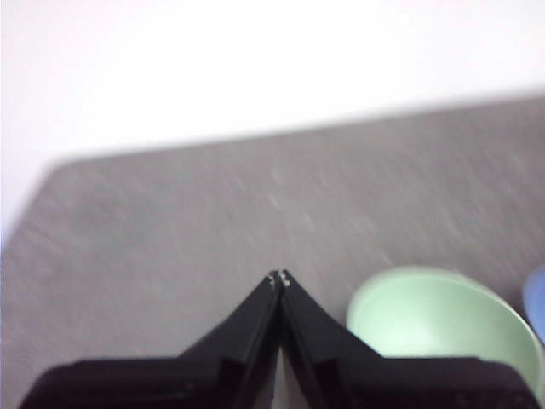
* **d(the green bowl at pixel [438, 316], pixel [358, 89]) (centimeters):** 58.0
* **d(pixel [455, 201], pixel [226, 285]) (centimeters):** 35.4
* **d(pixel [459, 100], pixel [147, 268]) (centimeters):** 74.8
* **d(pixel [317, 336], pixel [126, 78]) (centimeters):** 76.1
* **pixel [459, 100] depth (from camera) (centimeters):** 86.6
